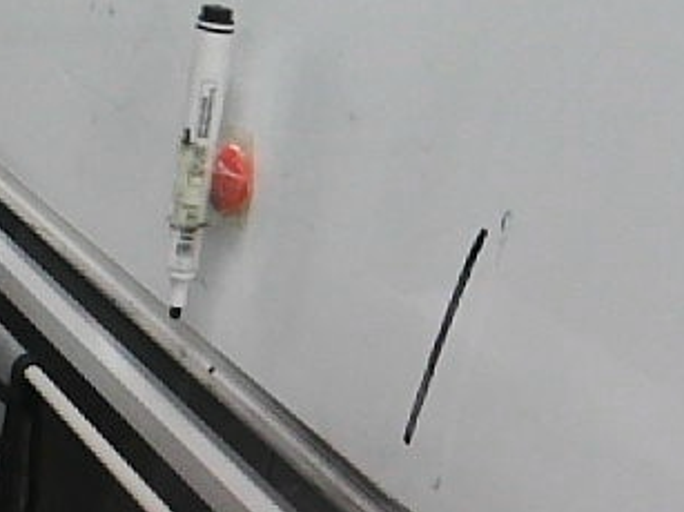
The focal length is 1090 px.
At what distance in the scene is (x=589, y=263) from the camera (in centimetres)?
33.0

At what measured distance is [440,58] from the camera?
0.368 meters

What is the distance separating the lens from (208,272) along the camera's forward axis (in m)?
0.483

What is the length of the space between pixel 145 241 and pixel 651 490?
0.282 meters

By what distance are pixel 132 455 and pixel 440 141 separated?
0.280m

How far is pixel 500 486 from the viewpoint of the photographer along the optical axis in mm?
365

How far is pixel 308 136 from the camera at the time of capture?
422mm

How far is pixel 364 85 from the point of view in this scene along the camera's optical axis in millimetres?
396

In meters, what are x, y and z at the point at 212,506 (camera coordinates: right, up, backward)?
(-0.060, -0.116, -0.495)

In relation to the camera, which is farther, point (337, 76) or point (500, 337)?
point (337, 76)

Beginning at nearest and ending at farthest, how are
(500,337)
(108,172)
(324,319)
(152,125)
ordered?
(500,337) < (324,319) < (152,125) < (108,172)

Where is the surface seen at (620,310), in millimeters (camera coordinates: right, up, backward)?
(81, -16, -324)

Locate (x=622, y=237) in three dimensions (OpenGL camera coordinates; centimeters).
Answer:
(8.1, 0.5, -32.1)

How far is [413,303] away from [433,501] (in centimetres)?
7.2

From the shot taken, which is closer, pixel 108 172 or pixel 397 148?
pixel 397 148

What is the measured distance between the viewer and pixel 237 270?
0.466 metres

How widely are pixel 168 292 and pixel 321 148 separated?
0.435ft

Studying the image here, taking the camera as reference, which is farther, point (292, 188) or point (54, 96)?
point (54, 96)

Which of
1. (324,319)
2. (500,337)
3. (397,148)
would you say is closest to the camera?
(500,337)

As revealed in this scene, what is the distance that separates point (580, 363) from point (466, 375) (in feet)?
0.154

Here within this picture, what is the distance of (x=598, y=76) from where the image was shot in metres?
0.323

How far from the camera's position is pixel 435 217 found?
37.5 centimetres

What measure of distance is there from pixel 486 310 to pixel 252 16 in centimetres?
16.2
